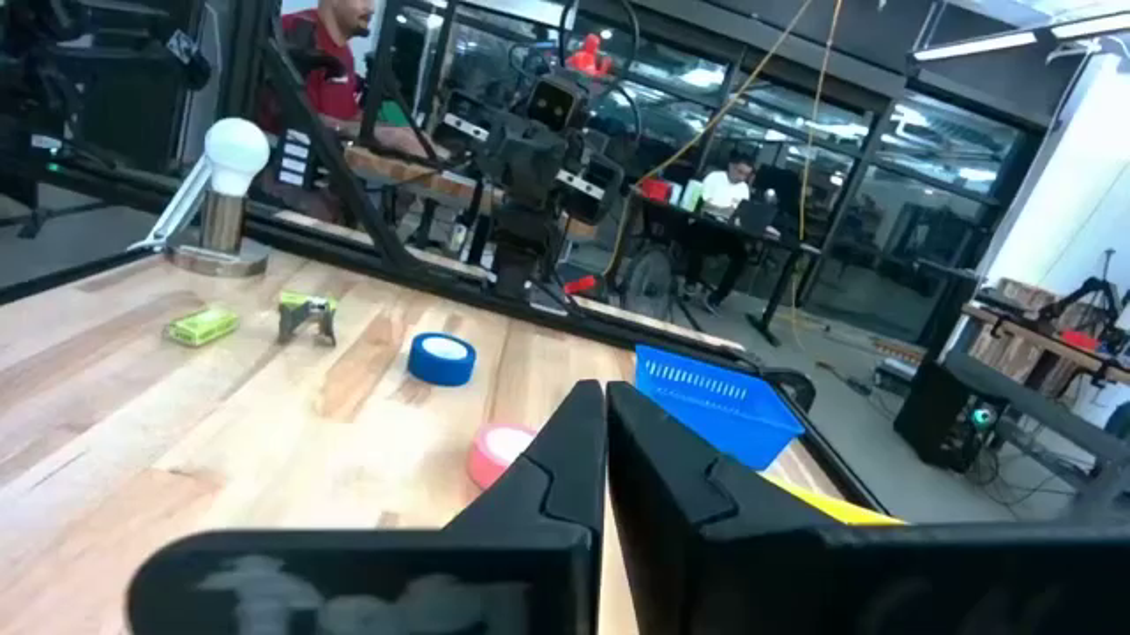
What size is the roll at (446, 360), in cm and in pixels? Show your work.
Physical size: about 5.7 cm
Endpoints: (410, 351), (472, 367)
Size in pixels = sqrt((472 - 410)^2 + (367 - 351)^2) = 64 px
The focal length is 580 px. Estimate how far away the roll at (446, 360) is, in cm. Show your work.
Depth = focal length * physical size / size in pixels = 580 * 5.7 / 64 = 51.7 cm
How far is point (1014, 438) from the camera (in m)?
3.103
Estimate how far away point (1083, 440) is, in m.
2.747
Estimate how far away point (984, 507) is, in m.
2.705
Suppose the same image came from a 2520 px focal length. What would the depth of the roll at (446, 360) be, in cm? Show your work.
Depth = focal length * physical size / size in pixels = 2520 * 5.7 / 64 = 224.4 cm
